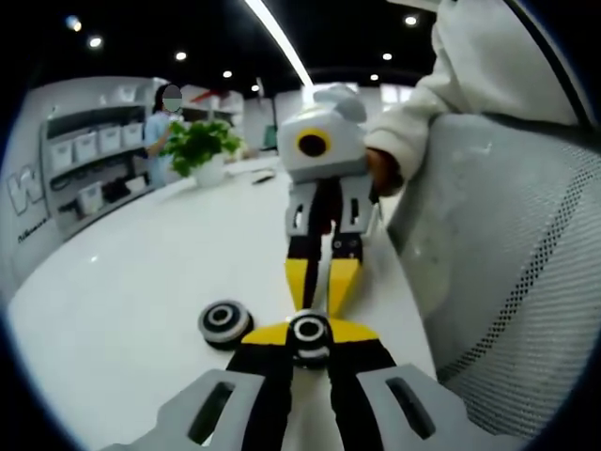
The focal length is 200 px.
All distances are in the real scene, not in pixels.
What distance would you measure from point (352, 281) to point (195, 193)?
71.9 centimetres

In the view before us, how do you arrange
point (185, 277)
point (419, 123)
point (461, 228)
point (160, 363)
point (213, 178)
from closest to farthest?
point (160, 363) → point (461, 228) → point (185, 277) → point (419, 123) → point (213, 178)

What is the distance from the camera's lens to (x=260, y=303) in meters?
0.171

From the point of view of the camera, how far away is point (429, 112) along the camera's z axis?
21.8 centimetres

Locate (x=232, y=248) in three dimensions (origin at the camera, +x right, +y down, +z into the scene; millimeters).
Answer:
(-102, 25, 266)

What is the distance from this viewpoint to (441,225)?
0.195 metres

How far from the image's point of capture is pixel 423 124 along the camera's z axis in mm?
228

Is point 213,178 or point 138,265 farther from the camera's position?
point 213,178

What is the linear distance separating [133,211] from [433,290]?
935 mm

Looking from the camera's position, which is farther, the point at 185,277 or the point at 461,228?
the point at 185,277

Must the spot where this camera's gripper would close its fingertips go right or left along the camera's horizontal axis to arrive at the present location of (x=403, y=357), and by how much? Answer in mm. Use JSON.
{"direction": "right", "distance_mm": 65}

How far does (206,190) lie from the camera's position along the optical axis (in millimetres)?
693

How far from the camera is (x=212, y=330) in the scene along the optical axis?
12.0 cm

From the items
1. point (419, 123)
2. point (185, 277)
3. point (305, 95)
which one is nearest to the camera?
point (185, 277)

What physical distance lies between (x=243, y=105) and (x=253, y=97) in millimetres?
324

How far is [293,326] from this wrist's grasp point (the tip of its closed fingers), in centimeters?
1.5

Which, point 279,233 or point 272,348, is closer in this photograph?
point 272,348

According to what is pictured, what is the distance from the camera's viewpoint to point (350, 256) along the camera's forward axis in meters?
0.146

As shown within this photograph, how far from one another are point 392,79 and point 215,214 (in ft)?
18.161

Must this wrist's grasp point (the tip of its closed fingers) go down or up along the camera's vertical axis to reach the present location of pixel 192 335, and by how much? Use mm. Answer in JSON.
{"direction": "down", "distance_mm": 31}

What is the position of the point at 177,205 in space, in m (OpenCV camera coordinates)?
(-0.417, -0.082, 0.550)

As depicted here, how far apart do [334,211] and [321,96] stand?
115 mm

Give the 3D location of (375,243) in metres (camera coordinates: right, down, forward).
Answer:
(0.092, 0.017, 0.250)

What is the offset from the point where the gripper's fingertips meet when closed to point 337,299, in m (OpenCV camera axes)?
(0.020, -0.009, 0.022)

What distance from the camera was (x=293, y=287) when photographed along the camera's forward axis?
0.506 feet

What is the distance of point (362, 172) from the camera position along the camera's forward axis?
17.5 centimetres

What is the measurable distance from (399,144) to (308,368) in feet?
0.878
